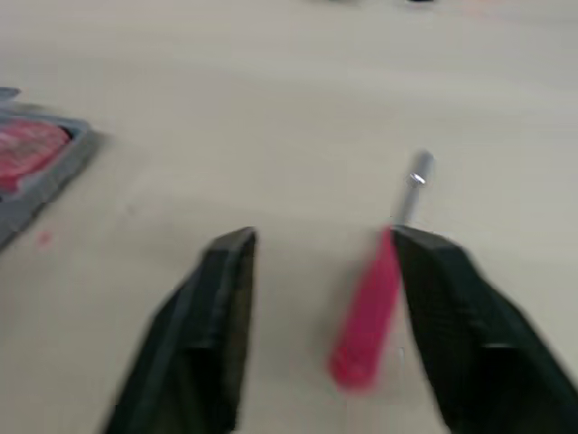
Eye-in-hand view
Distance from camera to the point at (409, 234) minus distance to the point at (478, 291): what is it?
0.024 m
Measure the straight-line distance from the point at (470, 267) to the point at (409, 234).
0.021 m
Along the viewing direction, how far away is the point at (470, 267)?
0.071 m
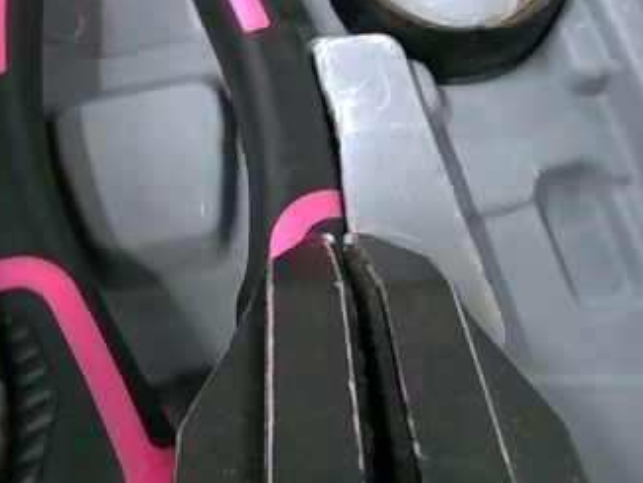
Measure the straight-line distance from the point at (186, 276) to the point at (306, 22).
0.047 m
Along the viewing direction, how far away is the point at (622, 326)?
0.117 m
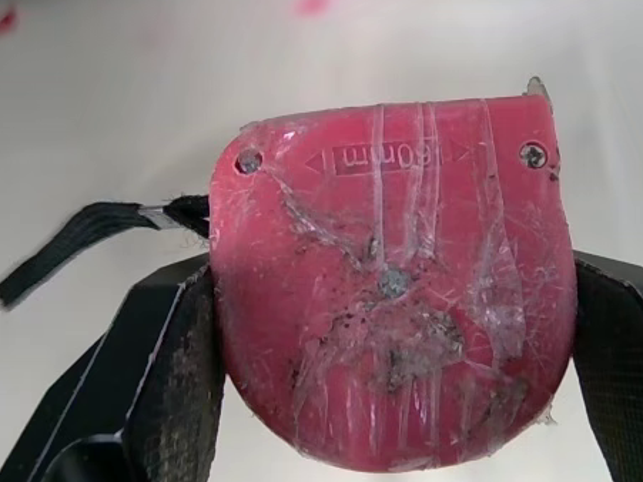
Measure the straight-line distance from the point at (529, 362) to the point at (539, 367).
0.002 m
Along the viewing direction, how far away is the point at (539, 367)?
0.083 m
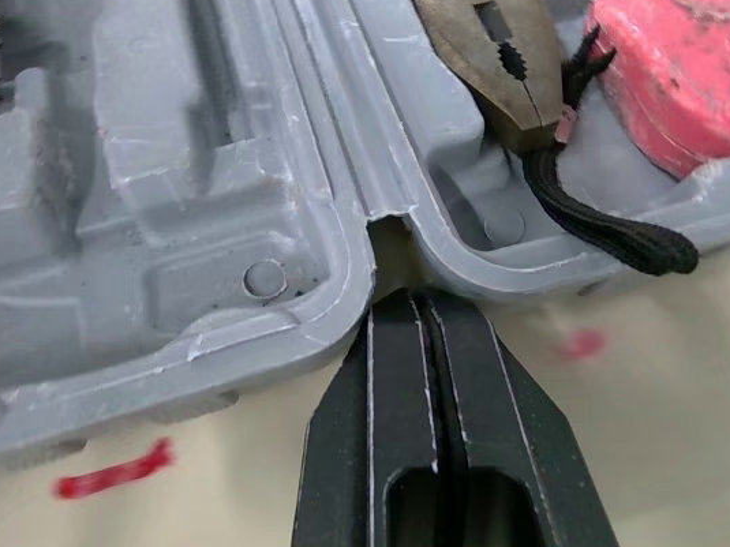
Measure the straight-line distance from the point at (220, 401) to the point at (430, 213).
0.047 m
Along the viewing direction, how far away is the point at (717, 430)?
0.108 m
